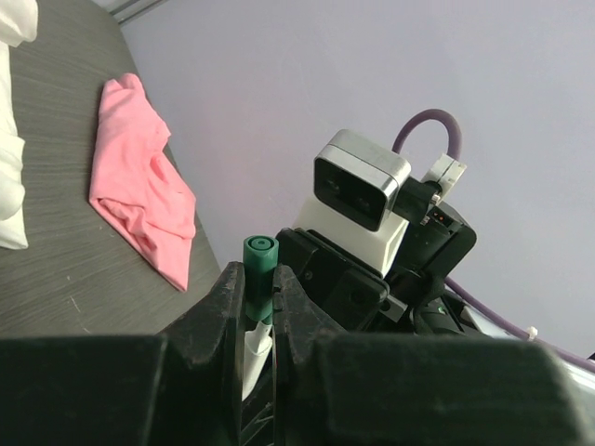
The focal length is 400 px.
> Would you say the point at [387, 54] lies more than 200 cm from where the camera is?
nope
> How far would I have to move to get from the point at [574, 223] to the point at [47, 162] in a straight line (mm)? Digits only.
760
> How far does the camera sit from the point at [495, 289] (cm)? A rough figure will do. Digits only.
70
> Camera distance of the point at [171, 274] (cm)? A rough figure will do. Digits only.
51
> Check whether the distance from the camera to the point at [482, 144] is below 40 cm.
nope
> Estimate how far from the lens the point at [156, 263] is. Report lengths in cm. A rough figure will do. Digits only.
48
